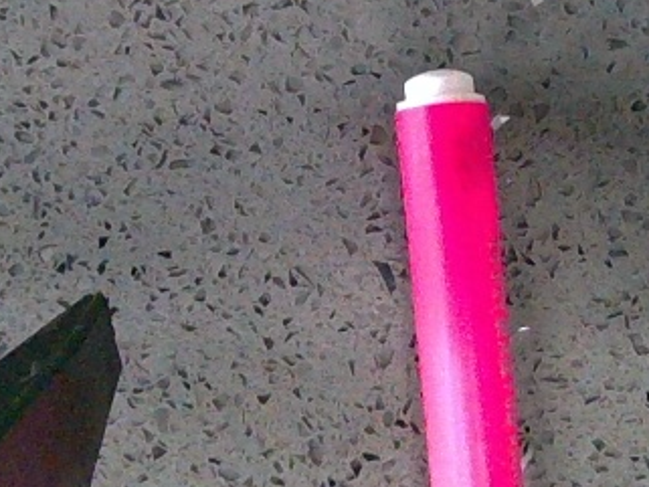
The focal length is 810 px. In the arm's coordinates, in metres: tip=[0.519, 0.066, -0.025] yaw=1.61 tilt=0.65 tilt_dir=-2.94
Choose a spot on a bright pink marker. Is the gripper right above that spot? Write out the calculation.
Bright pink marker: at (461, 354)
Spot straight below the gripper: (434, 302)
Offset right in the picture: about 0.005 m
Offset up in the picture: about -0.008 m
Picture right, in the arm's axes = (cos(yaw), sin(yaw)) = (cos(1.61), sin(1.61)) = (-0.039, 0.999)
Picture up, in the arm's axes = (-sin(yaw), cos(yaw)) = (-0.999, -0.039)
Move = offset right * picture right + offset up * picture up = 0.005 * (-0.039, 0.999) + (-0.008) * (-0.999, -0.039) = (0.008, 0.005) m
Target = tip + move = (0.519, 0.066) + (0.008, 0.005) = (0.527, 0.071) m
Distance to move = sqrt(0.008^2 + 0.005^2) = 0.009 m
Lined up (within 0.02 m)? 0.009 < 0.02, so yes
